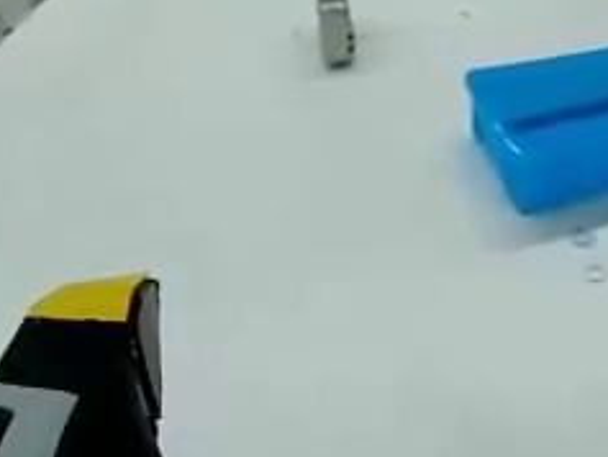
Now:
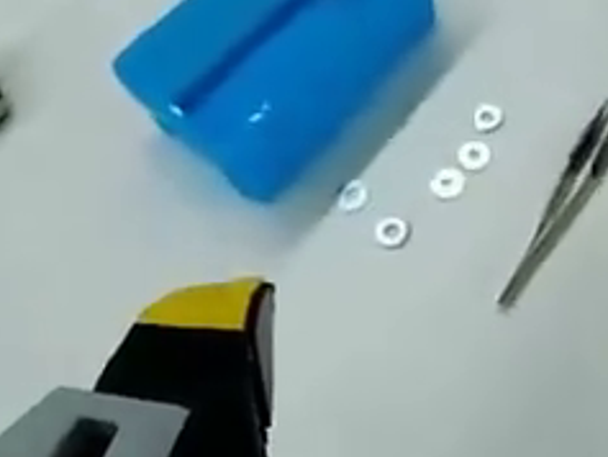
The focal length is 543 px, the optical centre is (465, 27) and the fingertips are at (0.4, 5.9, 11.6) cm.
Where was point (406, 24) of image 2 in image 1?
out of view
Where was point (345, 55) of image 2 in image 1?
out of view
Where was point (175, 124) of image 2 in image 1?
[490, 137]
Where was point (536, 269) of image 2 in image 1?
out of view
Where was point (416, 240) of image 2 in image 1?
out of view
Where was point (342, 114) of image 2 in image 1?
[605, 187]
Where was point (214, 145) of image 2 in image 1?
[507, 163]
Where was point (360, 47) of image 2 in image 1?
out of view
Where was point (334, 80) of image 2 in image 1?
out of view
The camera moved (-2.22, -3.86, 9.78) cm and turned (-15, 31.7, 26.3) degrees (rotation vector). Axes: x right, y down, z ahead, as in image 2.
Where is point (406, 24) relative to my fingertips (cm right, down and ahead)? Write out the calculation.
Same point in image 1: out of view, so can't triangulate
Depth ≈ 30.3 cm
Right of the camera = (x - centre x) * depth / focal length = (406 - 465) * 30.3 / 543 = -3.3 cm
Down from the camera = (y - centre y) * depth / focal length = (24 - 27) * 30.3 / 543 = -0.2 cm
From the fingertips = (right, down, depth) - fingertips = (-3.3, -0.2, 30.3) - (0.4, 5.9, 11.6) = (-3.7, -6.1, 18.7) cm
Would the fingertips close on that exact spot? no
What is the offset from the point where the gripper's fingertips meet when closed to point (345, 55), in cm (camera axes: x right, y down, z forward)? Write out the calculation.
Same point in image 1: out of view, so can't triangulate
Depth ≈ 26.1 cm
Right of the camera = (x - centre x) * depth / focal length = (345 - 465) * 26.1 / 543 = -5.8 cm
Down from the camera = (y - centre y) * depth / focal length = (55 - 27) * 26.1 / 543 = 1.3 cm
From the fingertips = (right, down, depth) - fingertips = (-5.8, 1.3, 26.1) - (0.4, 5.9, 11.6) = (-6.2, -4.6, 14.5) cm
Would the fingertips close on that exact spot? no
